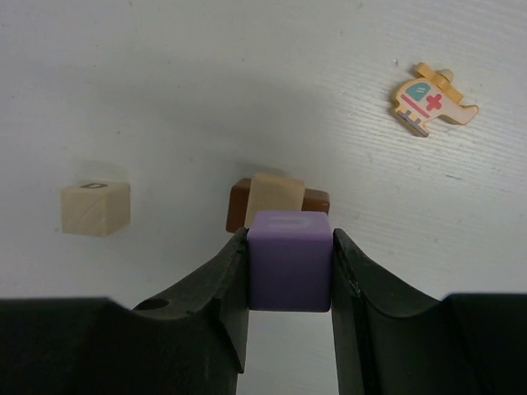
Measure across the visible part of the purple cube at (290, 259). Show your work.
Actual span ≈ 3.8 cm
Opposite edges: (290, 211), (290, 311)
Apparent span = 311 − 211 = 100 px
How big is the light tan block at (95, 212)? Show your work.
Actual span ≈ 3.6 cm
Opposite edges: (95, 181), (95, 236)
Apparent span = 236 − 181 = 55 px
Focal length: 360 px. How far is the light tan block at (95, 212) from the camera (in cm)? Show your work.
Distance = focal length × actual span / apparent span = 360 × 3.6 / 55 = 23.6 cm
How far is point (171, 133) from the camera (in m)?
0.239
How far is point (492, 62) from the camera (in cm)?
21.8
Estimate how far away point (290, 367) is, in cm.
26.1
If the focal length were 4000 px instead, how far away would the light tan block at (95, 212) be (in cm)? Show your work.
Distance = focal length × actual span / apparent span = 4000 × 3.6 / 55 = 261.8 cm
